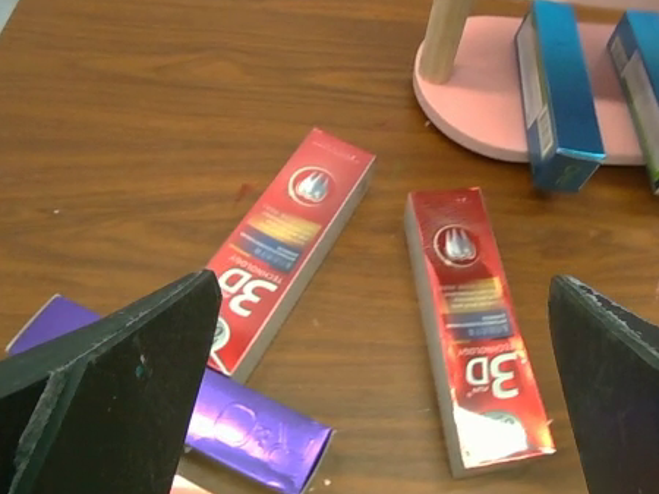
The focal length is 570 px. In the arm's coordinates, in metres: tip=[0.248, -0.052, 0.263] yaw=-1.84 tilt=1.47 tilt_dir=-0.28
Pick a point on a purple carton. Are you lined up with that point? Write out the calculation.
Purple carton: at (246, 431)
Where the gripper would land, going straight down: (342, 474)
Gap right in the picture ≈ -0.055 m
Gap up in the picture ≈ 0.011 m
Picture right, in the arm's axes = (cos(yaw), sin(yaw)) = (cos(-1.84), sin(-1.84)) = (-0.266, -0.964)
Picture up, in the arm's axes = (-sin(yaw), cos(yaw)) = (0.964, -0.266)
Move = gap right × picture right + gap up × picture up = -0.055 × (-0.266, -0.964) + 0.011 × (0.964, -0.266) = (0.025, 0.050) m
Goal = tip + move = (0.248, -0.052) + (0.025, 0.050) = (0.273, -0.002) m
Length of the move = √(0.025² + 0.050²) = 0.056 m
Lined up (within 0.02 m)? 0.056 ≥ 0.02, so no
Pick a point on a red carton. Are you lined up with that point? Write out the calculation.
Red carton: at (497, 427)
Where the gripper would land, going straight down: (342, 474)
Gap right in the picture ≈ 0.089 m
Gap up in the picture ≈ 0.020 m
Picture right, in the arm's axes = (cos(yaw), sin(yaw)) = (cos(-1.84), sin(-1.84)) = (-0.266, -0.964)
Picture up, in the arm's axes = (-sin(yaw), cos(yaw)) = (0.964, -0.266)
Move = gap right × picture right + gap up × picture up = 0.089 × (-0.266, -0.964) + 0.020 × (0.964, -0.266) = (-0.004, -0.091) m
Goal = tip + move = (0.248, -0.052) + (-0.004, -0.091) = (0.244, -0.143) m
Length of the move = √((-0.004)² + (-0.091)²) = 0.091 m
Lined up (within 0.02 m)? 0.091 ≥ 0.02, so no
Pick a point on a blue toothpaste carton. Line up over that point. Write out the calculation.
Blue toothpaste carton: at (561, 126)
Where the gripper would land, going straight down: (342, 474)
Gap right in the picture ≈ 0.150 m
Gap up in the picture ≈ 0.235 m
Picture right, in the arm's axes = (cos(yaw), sin(yaw)) = (cos(-1.84), sin(-1.84)) = (-0.266, -0.964)
Picture up, in the arm's axes = (-sin(yaw), cos(yaw)) = (0.964, -0.266)
Move = gap right × picture right + gap up × picture up = 0.150 × (-0.266, -0.964) + 0.235 × (0.964, -0.266) = (0.187, -0.207) m
Goal = tip + move = (0.248, -0.052) + (0.187, -0.207) = (0.435, -0.259) m
Length of the move = √(0.187² + (-0.207)²) = 0.279 m
Lined up already (within 0.02 m)? 0.279 ≥ 0.02, so no
